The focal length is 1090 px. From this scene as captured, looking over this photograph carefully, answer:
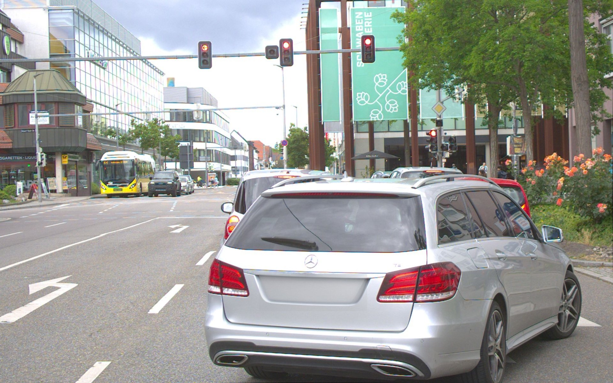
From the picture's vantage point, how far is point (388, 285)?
650cm

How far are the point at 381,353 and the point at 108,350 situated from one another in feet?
12.0

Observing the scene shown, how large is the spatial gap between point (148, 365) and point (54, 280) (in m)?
6.94

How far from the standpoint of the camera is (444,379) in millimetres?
6472

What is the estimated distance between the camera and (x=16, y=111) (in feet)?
262

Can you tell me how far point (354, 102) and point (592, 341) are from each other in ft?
201

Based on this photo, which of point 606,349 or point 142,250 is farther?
point 142,250

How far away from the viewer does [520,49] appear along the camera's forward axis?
27.6 m

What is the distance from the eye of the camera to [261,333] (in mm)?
6820

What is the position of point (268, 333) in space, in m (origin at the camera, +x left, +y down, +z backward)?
(0.22, 0.91, -6.84)

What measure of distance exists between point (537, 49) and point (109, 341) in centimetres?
1948

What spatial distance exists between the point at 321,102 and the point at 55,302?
64.9 meters

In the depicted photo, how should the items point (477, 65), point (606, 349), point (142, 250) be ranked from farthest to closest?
point (477, 65), point (142, 250), point (606, 349)

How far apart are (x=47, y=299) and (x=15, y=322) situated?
1809 millimetres

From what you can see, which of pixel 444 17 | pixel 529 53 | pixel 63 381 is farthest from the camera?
pixel 444 17

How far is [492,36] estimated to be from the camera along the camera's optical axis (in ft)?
94.8

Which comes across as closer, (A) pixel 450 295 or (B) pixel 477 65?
(A) pixel 450 295

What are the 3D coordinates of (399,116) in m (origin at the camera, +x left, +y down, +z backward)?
(-6.19, -4.58, -71.29)

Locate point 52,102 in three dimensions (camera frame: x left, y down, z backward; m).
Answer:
(18.14, -6.12, -78.76)

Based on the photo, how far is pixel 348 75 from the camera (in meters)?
71.3

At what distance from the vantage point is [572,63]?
92.8 ft

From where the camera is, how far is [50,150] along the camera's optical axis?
71561 mm
